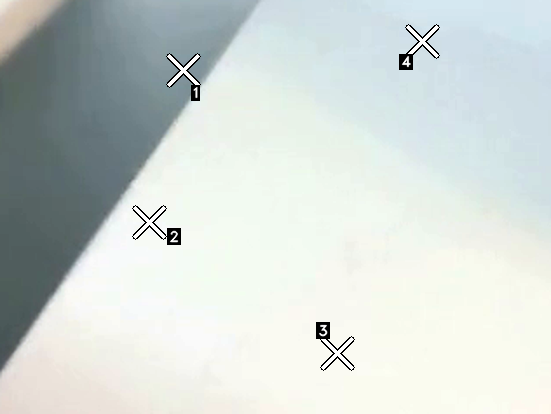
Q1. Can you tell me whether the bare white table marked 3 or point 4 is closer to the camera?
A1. the bare white table marked 3

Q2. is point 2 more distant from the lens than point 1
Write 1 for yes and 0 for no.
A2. 0

